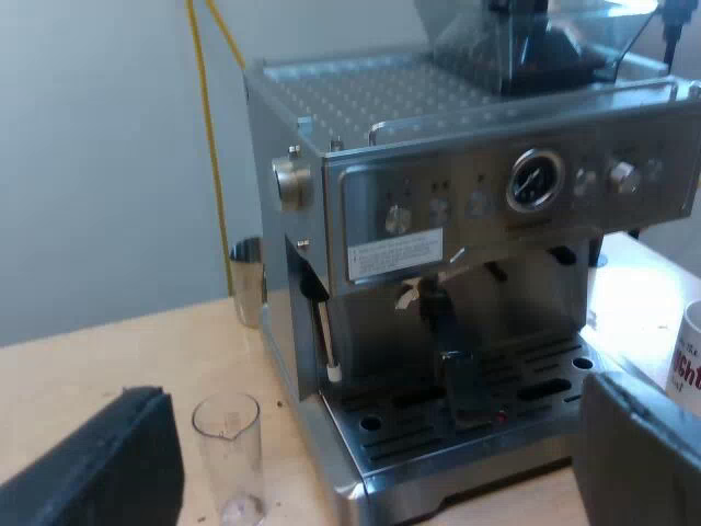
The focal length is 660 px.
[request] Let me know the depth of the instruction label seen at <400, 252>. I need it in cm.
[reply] 45
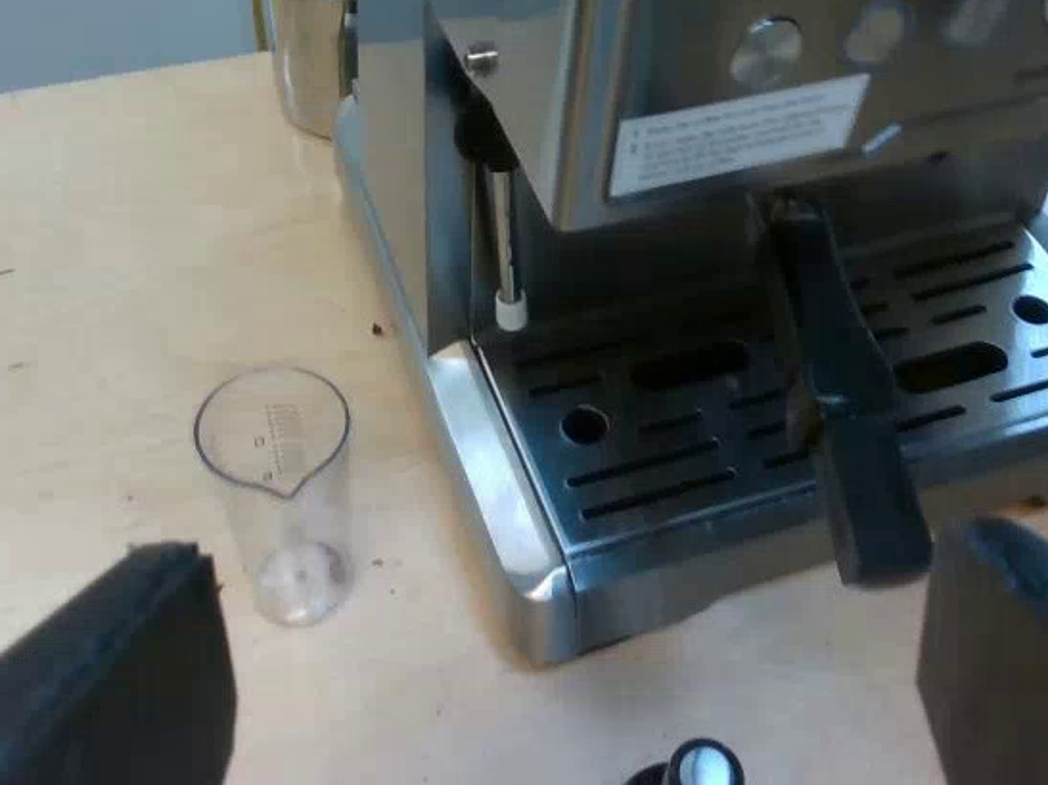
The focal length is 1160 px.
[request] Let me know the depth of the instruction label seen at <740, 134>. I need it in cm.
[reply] 30
